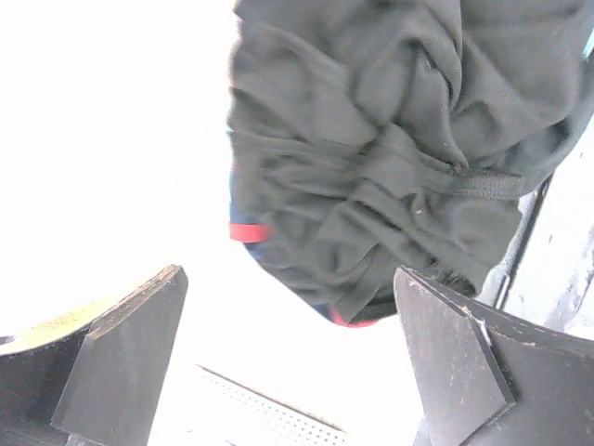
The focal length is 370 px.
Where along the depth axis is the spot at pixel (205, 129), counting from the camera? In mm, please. 454
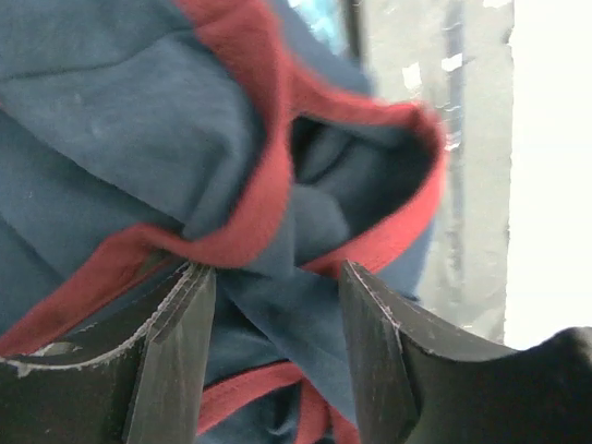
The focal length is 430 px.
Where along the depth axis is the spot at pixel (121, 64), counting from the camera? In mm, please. 116
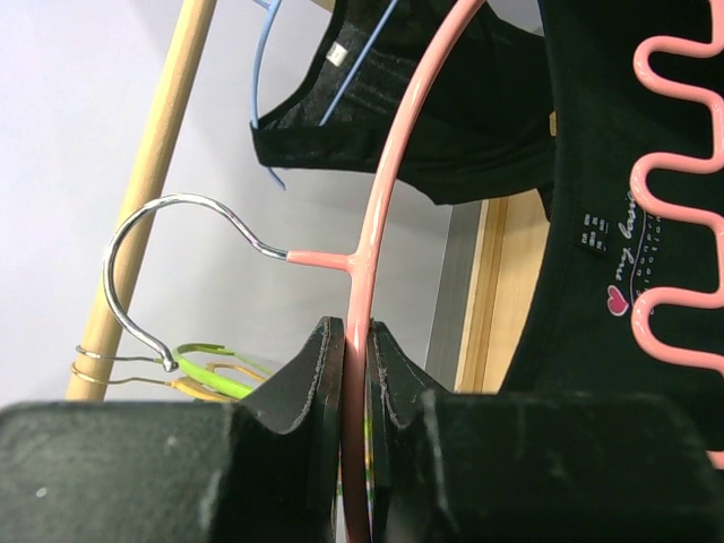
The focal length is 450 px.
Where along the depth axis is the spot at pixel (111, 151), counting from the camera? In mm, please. 622
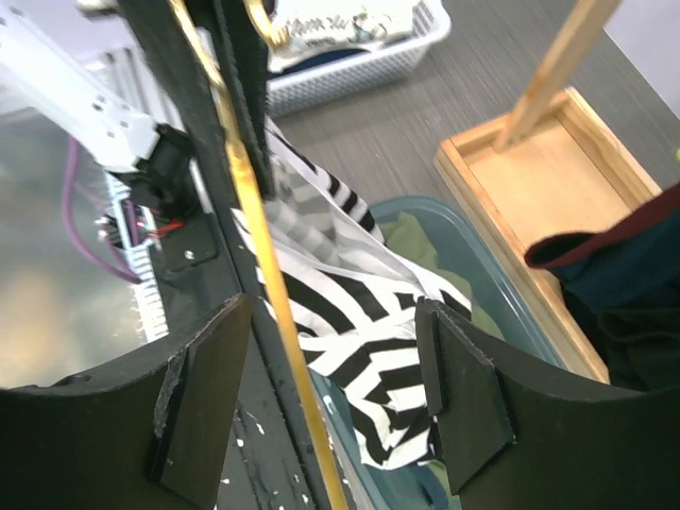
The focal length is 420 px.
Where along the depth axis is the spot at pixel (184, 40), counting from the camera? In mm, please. 129
